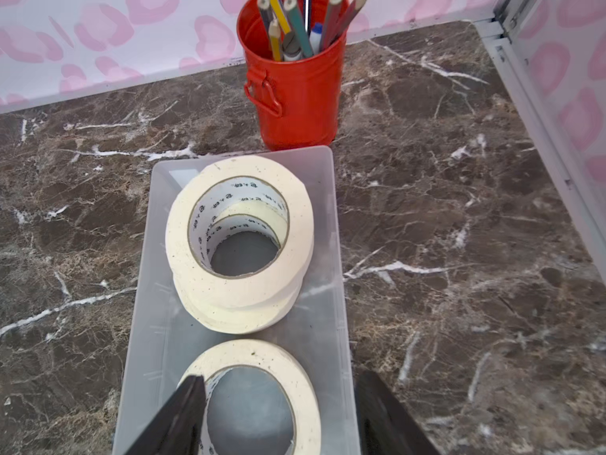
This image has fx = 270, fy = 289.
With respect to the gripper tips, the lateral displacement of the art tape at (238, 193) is 3.4 cm left.
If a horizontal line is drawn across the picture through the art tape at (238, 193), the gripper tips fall below it.
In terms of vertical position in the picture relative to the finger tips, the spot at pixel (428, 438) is further down.
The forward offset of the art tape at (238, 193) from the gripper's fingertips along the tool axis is 17.0 cm.
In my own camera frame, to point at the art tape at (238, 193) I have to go up.
